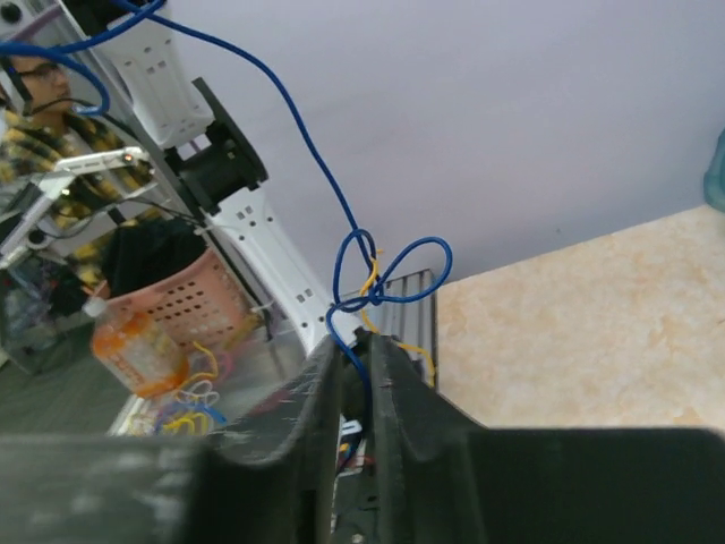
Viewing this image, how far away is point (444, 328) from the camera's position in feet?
2.271

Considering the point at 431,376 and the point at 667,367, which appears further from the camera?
the point at 431,376

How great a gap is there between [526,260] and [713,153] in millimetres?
285

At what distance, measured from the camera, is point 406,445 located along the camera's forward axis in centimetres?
6.7

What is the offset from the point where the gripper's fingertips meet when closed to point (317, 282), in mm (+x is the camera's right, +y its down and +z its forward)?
(-44, -11, 351)

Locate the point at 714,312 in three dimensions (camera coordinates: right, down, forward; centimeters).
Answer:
(37.8, 4.3, 51.3)

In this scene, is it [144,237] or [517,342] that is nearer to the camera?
[517,342]

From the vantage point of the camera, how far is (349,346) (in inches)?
19.52

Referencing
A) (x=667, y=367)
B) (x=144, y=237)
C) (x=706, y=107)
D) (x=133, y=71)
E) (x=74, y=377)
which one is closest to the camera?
(x=133, y=71)

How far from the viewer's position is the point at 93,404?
2.518 meters

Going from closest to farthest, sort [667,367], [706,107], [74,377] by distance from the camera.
[667,367]
[706,107]
[74,377]

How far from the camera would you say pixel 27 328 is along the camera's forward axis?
10.520 feet

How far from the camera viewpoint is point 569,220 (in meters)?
0.734

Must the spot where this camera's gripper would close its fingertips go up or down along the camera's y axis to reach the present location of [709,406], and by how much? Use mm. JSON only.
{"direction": "down", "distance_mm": 102}

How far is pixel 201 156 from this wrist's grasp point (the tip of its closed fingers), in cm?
40.2

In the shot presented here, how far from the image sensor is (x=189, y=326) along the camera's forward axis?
0.888 meters

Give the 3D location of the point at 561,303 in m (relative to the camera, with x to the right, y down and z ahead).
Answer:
(0.257, 0.040, 0.625)

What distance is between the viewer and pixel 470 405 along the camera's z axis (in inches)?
22.34

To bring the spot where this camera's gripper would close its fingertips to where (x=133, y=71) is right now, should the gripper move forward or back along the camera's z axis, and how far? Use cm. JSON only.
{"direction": "forward", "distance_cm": 22.6}

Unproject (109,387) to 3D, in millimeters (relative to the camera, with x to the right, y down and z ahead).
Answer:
(-1335, 607, 2590)

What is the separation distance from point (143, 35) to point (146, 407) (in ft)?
2.155

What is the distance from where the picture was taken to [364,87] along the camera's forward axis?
0.657 metres

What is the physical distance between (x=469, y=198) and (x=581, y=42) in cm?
24.7

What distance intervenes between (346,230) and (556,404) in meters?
0.410

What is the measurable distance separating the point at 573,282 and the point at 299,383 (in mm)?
618

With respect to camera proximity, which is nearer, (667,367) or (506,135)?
(667,367)

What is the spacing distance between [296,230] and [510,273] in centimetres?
33.8
